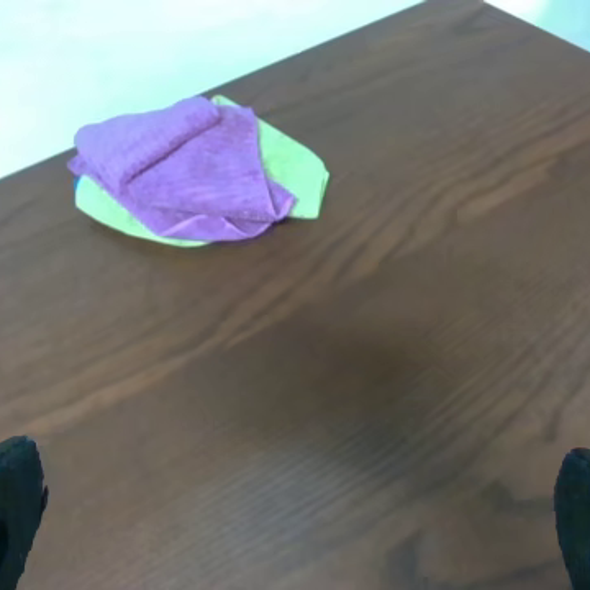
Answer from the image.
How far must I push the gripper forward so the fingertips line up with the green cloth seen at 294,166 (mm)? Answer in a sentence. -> The green cloth seen at 294,166 is 417 millimetres ahead.
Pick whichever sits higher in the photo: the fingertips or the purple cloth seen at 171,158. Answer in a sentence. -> In the photo, the purple cloth seen at 171,158 appears higher than the fingertips.
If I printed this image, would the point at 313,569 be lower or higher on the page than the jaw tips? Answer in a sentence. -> In the image, the point at 313,569 appears lower than the jaw tips.
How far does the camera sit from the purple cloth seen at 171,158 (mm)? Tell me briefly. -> Approximately 453 millimetres.
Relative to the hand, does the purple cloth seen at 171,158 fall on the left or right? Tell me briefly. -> My answer: left.
